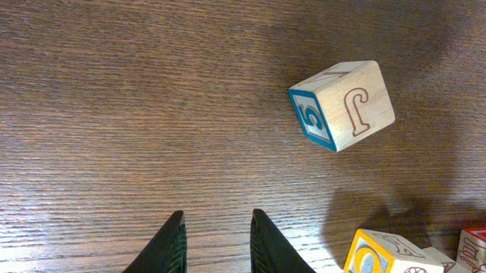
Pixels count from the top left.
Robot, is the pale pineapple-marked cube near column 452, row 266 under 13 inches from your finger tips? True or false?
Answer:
true
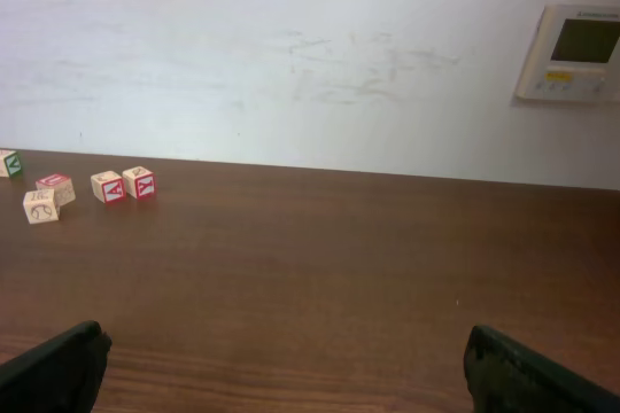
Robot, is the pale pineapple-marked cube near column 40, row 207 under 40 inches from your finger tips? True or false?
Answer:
true
